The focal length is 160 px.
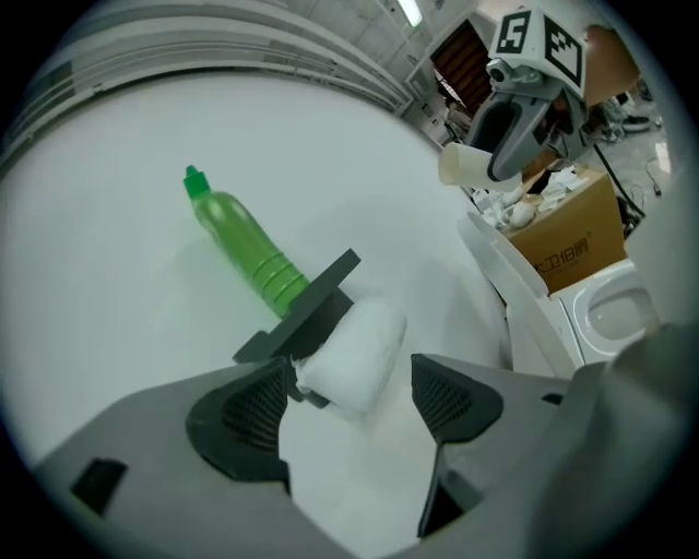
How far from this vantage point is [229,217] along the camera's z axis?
0.426 feet

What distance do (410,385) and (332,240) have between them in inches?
12.48

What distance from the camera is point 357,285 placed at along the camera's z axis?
0.974ft

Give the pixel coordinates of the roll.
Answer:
[355,344]

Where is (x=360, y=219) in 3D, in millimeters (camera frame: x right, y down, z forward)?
(22, -134, 372)

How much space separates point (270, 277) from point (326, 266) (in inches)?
5.65

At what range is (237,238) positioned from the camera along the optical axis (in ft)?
0.429

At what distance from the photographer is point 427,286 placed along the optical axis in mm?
403

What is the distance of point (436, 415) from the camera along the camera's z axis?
61mm

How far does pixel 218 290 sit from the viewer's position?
17.6cm

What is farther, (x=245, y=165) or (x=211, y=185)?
(x=245, y=165)

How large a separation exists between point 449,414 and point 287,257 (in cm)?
25.7

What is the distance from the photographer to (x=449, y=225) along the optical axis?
60.3cm

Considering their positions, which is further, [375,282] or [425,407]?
[375,282]

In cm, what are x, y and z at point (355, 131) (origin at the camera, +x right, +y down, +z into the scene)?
(1.7, -64.9, 58.9)

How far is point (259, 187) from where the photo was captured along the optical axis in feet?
0.862

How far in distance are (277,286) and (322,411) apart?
0.181 metres

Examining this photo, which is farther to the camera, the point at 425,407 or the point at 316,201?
the point at 316,201
